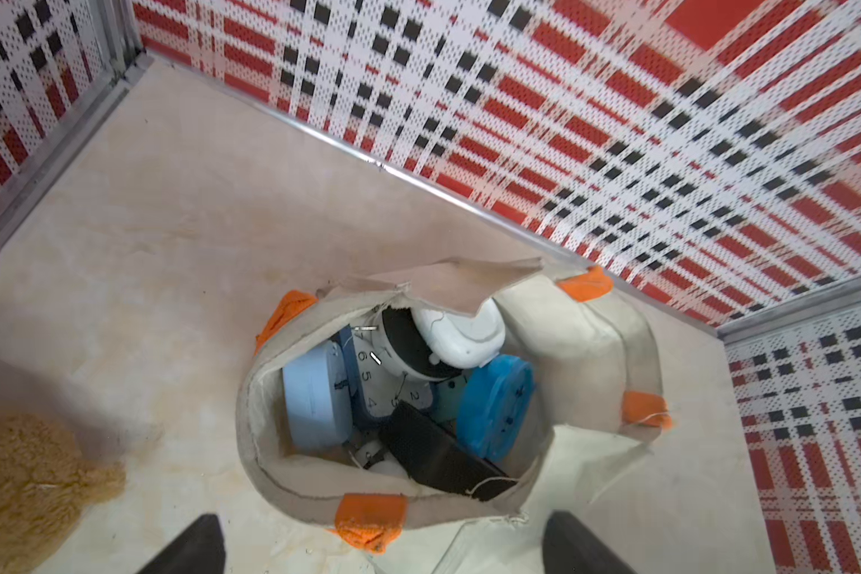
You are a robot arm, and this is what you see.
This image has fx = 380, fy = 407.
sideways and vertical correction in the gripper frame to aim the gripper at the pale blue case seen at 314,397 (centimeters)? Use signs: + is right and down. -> (-5.8, 11.0)
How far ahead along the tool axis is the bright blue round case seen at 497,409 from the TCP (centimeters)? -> 22.6
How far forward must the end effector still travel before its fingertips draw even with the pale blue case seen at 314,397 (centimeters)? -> 19.7
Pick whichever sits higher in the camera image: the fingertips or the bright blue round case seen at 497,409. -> The bright blue round case seen at 497,409.
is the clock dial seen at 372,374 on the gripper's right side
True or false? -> False.
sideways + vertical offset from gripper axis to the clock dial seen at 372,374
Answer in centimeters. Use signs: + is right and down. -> (-1.1, 15.6)
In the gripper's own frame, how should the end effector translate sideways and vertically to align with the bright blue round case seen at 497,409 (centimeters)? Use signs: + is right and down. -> (11.0, 14.6)
